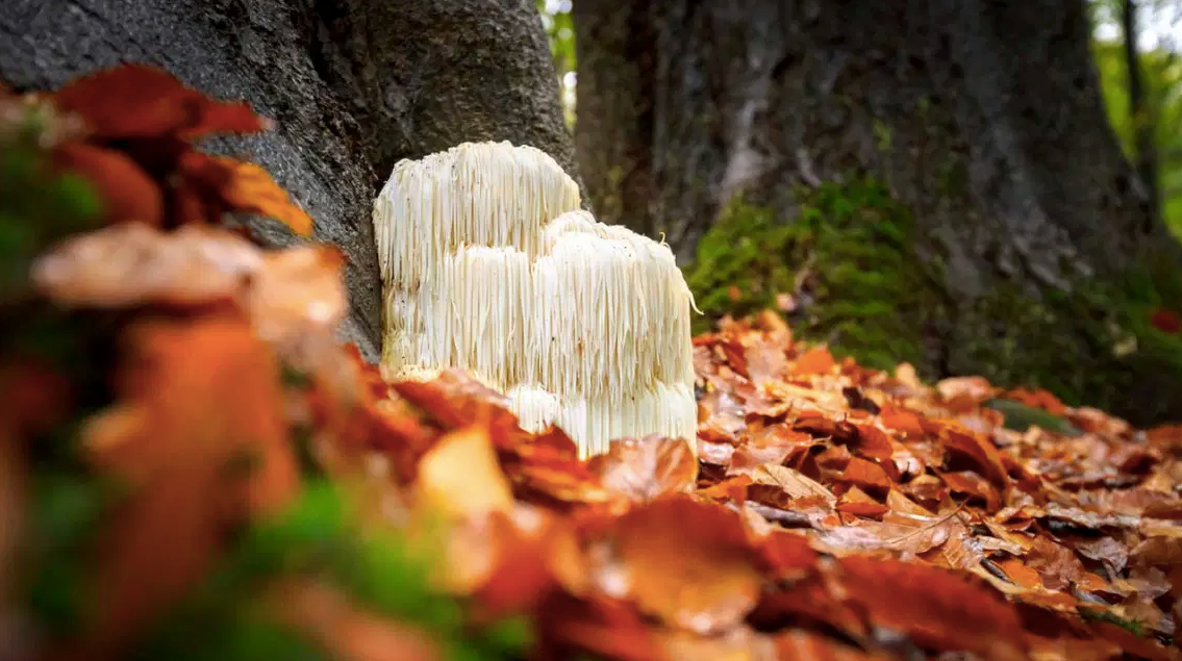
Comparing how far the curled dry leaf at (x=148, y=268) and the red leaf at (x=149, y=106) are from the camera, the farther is the red leaf.
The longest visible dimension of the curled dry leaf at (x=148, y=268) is 7.1 cm.
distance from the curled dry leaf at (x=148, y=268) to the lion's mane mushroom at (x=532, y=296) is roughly 30.0 cm
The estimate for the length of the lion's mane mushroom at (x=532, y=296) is 24.4 cm.
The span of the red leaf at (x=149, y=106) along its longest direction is 8.2 cm.
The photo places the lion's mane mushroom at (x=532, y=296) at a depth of 55.7 cm.
